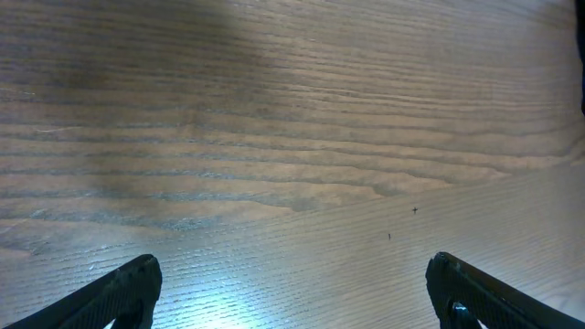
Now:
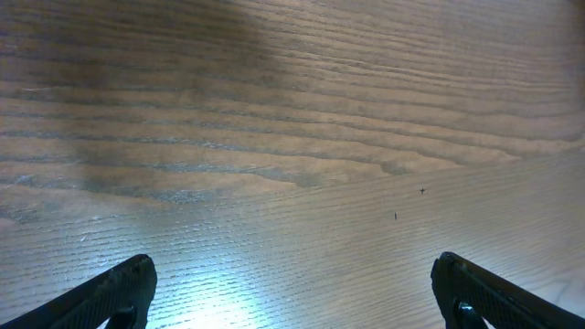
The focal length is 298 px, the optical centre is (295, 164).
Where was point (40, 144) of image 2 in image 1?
[54, 181]
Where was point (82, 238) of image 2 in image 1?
[91, 267]
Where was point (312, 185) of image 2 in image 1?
[307, 209]
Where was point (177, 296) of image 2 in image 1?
[180, 320]
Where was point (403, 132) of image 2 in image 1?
[394, 154]
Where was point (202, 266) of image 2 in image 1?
[203, 290]
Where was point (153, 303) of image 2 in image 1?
[156, 324]
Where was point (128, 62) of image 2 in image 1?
[134, 102]
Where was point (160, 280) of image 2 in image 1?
[163, 303]
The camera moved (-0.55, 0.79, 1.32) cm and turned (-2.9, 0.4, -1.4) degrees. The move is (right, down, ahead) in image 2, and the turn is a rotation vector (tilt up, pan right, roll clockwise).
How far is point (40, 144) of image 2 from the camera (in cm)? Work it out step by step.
In image 1: (54, 181)
Lens distortion: small
Corrected for the turn = (54, 181) rotated by (2.9, -0.4, 1.4) degrees = (51, 160)
Parallax in y = 160 − 144 = 16 px
Pixels from centre = 160 − 164 = -4 px
Depth = (focal length × move down − pixels from centre × move ahead) ÷ parallax = (298 × 0.79 − (-4) × 1.32) ÷ 16 = (235.42 − (-5.28)) ÷ 16 = 240.7 ÷ 16 = 15.0 cm
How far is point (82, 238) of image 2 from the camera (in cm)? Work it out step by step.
In image 1: (91, 267)
Lens distortion: small
Corrected for the turn = (91, 267) rotated by (2.9, -0.4, 1.4) degrees = (89, 246)
Parallax in y = 246 − 238 = 8 px, too small to triangulate
Estimated depth ≈ 16.5 cm
